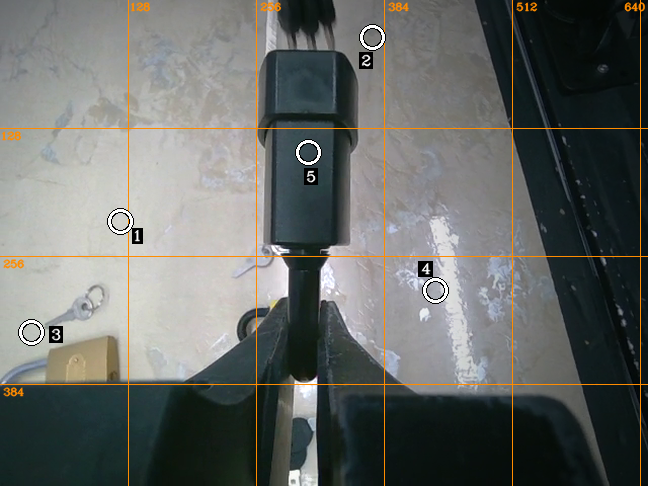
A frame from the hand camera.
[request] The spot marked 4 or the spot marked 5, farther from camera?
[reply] spot marked 4
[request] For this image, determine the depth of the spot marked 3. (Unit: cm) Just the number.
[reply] 33.6
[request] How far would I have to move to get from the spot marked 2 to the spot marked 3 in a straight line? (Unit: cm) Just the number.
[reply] 42.5
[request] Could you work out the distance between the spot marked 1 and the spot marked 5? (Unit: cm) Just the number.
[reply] 32.5
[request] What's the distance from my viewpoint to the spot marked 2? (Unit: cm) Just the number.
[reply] 40.8
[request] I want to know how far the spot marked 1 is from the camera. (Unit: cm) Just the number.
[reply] 36.3
